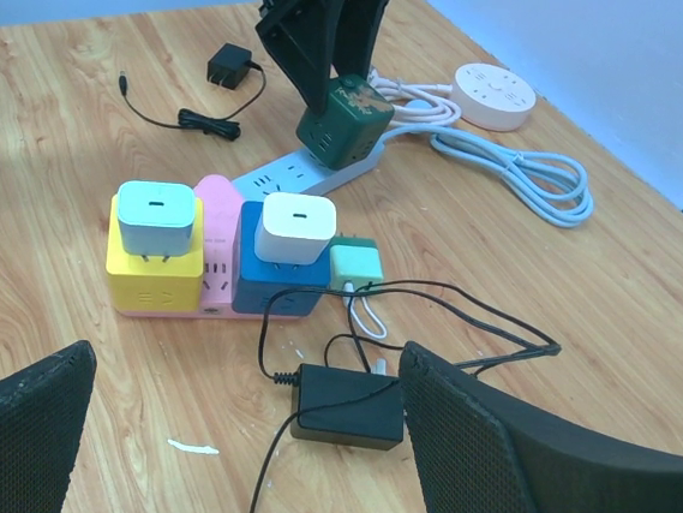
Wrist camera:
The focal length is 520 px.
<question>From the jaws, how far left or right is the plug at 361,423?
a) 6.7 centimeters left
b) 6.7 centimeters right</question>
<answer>b) 6.7 centimeters right</answer>
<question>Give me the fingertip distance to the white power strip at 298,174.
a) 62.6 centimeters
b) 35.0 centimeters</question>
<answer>b) 35.0 centimeters</answer>
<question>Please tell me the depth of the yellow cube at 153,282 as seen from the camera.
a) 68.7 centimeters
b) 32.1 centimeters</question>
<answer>b) 32.1 centimeters</answer>
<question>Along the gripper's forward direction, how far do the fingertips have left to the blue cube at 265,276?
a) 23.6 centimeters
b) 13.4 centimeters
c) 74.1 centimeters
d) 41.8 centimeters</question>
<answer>b) 13.4 centimeters</answer>
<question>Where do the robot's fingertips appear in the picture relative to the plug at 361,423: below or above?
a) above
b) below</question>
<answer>a) above</answer>
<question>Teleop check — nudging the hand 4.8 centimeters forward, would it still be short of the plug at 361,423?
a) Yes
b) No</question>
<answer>a) Yes</answer>
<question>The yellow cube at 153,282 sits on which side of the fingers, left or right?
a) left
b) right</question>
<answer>a) left</answer>
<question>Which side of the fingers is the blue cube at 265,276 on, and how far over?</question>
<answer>0.5 centimeters right</answer>
